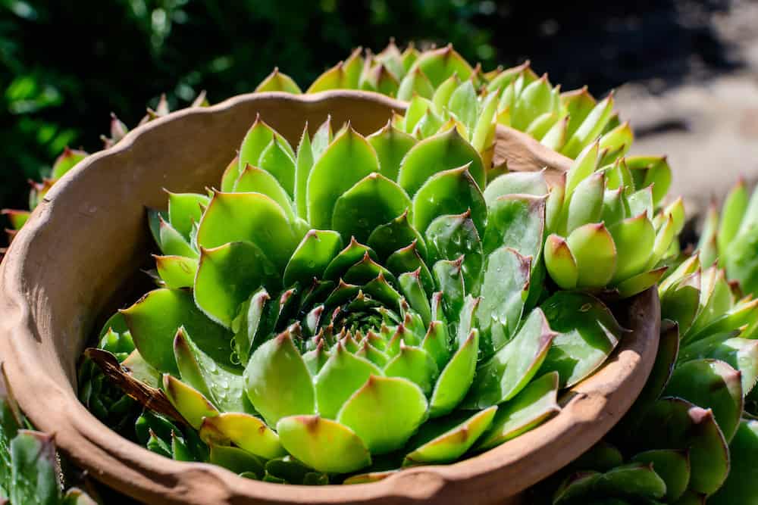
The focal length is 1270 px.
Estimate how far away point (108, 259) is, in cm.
31.5
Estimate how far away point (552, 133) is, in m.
0.335
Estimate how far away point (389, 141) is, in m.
0.300
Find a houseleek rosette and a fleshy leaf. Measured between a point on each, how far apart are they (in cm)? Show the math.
Houseleek rosette: at (354, 310), depth ≈ 28.7 cm
Fleshy leaf: at (165, 325), depth ≈ 28.5 cm
Gap in the image plane ≈ 4.2 cm
Depth gap = 28.7 − 28.5 = 0.2 cm
Distance = √(gap in the image plane² + depth gap²) = √(4.2² + 0.2²) = 4.2 cm
